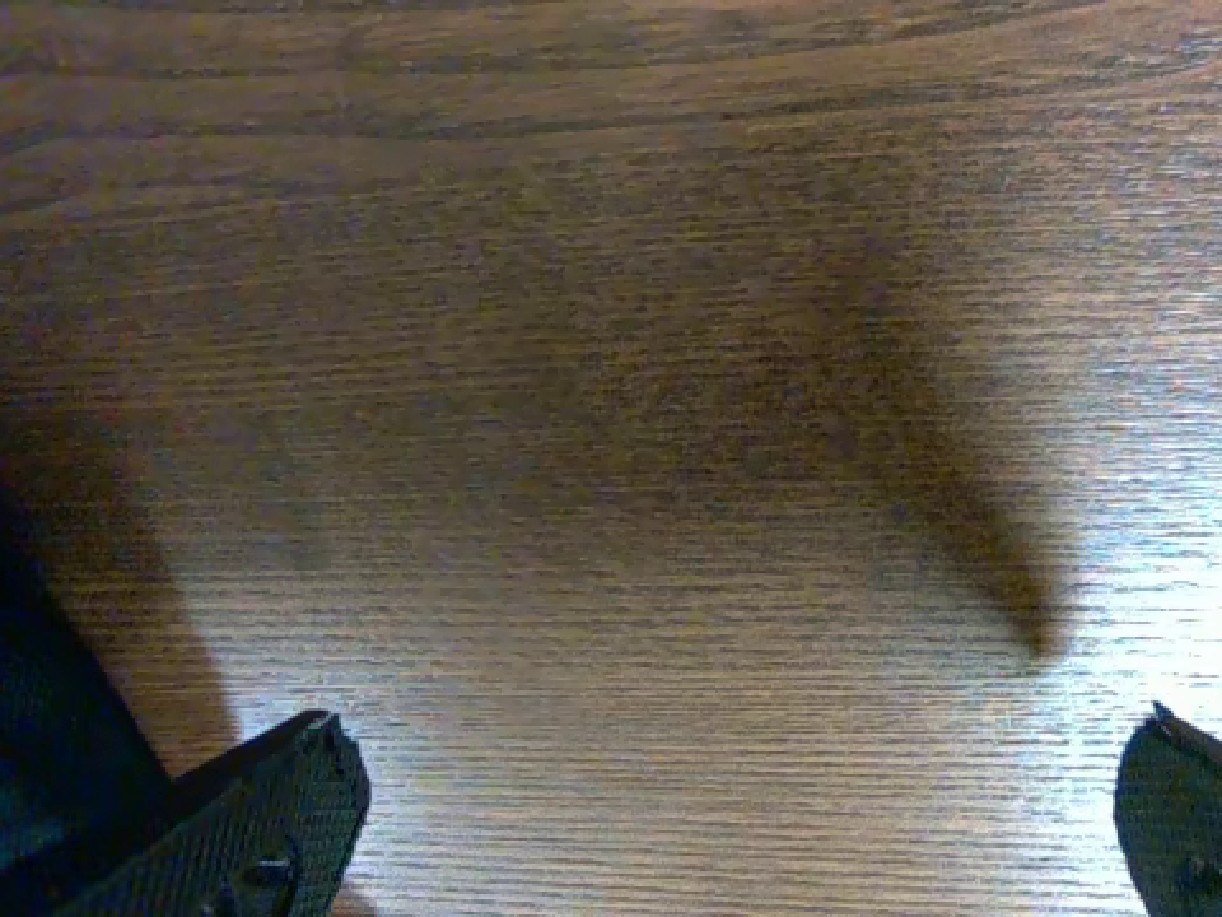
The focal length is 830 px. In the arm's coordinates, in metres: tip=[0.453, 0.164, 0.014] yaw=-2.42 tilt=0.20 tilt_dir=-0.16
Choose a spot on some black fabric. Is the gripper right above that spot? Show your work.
Black fabric: at (44, 765)
Going straight down, the gripper lands at: (756, 659)
Error right in the picture ≈ -0.115 m
Error up in the picture ≈ -0.026 m
Picture right, in the arm's axes = (cos(yaw), sin(yaw)) = (cos(-2.42), sin(-2.42)) = (-0.751, -0.661)
Picture up, in the arm's axes = (-sin(yaw), cos(yaw)) = (0.661, -0.751)
Move = error right · picture right + error up · picture up = -0.115 · (-0.751, -0.661) + (-0.026) · (0.661, -0.751) = (0.069, 0.096) m
Goal = tip + move = (0.453, 0.164) + (0.069, 0.096) = (0.522, 0.260) m
Length of the move = √(0.069² + 0.096²) = 0.118 m
Lined up (within 0.02 m)? 0.118 ≥ 0.02, so no
